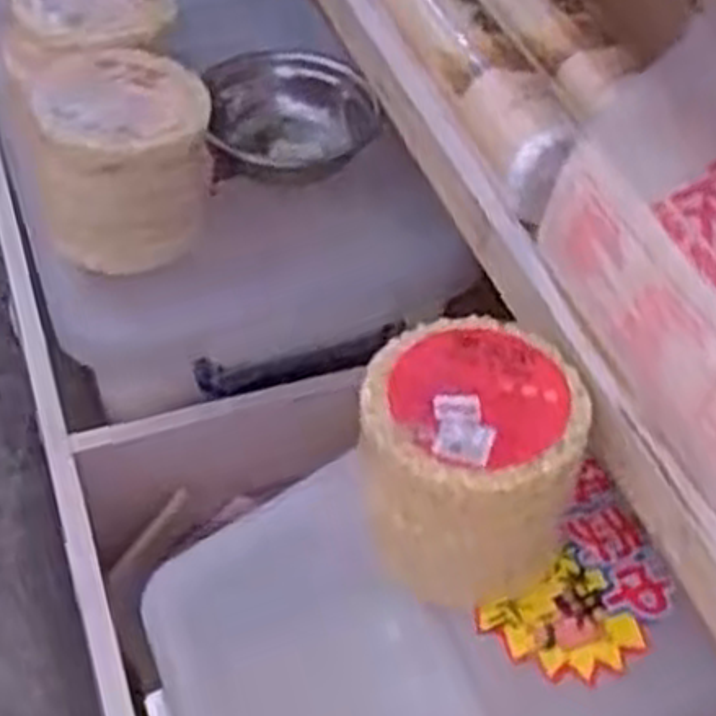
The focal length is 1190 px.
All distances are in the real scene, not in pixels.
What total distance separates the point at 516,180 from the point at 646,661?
0.277 m

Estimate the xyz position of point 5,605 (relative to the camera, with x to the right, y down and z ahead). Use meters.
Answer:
(-0.513, 0.359, 1.818)

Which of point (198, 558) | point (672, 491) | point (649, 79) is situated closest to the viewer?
point (672, 491)

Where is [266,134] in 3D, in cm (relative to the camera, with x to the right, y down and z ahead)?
(-7.3, -18.0, 95.1)

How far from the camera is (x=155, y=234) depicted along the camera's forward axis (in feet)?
2.694

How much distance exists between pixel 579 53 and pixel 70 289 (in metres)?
0.394

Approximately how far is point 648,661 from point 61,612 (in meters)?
1.279

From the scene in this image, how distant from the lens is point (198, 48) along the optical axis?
111.2 centimetres

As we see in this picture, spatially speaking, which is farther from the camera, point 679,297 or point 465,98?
point 465,98

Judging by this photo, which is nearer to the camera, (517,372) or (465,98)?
(517,372)

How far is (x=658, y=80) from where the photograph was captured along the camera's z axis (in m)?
0.623

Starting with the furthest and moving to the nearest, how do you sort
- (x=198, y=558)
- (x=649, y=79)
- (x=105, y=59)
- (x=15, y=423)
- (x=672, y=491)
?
(x=15, y=423) → (x=105, y=59) → (x=198, y=558) → (x=649, y=79) → (x=672, y=491)

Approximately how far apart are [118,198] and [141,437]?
0.179 metres

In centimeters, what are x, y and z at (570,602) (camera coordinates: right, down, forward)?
(11.6, 13.3, 65.7)

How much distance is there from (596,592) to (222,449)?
32.5 cm

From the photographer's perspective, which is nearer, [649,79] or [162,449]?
[649,79]

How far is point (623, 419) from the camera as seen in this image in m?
0.596

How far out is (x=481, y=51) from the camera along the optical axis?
76.3cm

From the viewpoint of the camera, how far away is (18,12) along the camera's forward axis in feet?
2.860

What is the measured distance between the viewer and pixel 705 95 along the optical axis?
1.914 ft

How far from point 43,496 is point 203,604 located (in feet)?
3.876

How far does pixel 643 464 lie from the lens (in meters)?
0.584

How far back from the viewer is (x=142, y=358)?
86.1cm
